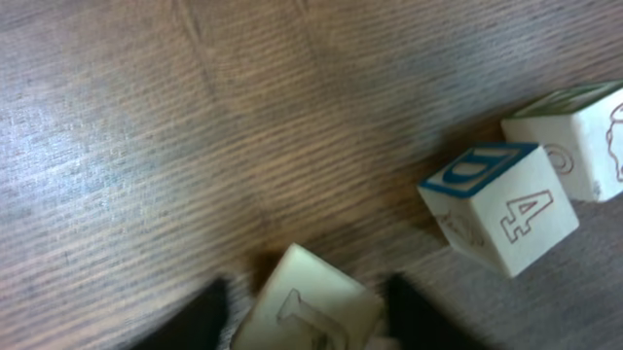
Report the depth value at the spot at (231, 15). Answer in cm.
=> Somewhere near 10.0 cm.
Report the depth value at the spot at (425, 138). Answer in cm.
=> Somewhere near 11.7 cm.
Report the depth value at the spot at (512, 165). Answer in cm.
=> Somewhere near 9.1 cm.
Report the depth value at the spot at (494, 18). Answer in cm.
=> Somewhere near 11.6 cm.
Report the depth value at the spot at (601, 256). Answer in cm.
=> Somewhere near 13.8 cm.
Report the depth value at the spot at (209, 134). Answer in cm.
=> Somewhere near 10.4 cm.
